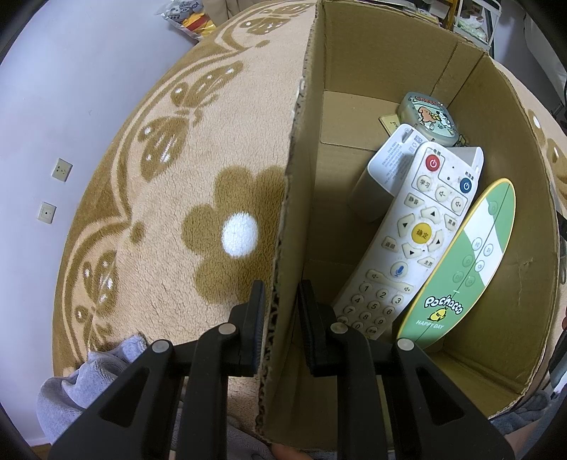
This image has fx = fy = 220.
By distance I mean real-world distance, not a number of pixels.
The vector from point column 126, row 214 to point column 174, row 363 has a length of 22.3cm.
Relative to the camera, point column 386, row 84 sits at a depth of 15.4cm.
Of point column 134, row 222 and point column 174, row 363, the more distant from the viewpoint is point column 134, row 222.
The real-world distance between point column 253, row 159 and the brown cardboard box near column 372, row 64 is approximately 14.1cm.
Judging by eye, point column 240, row 346 is 7.2cm from the camera.
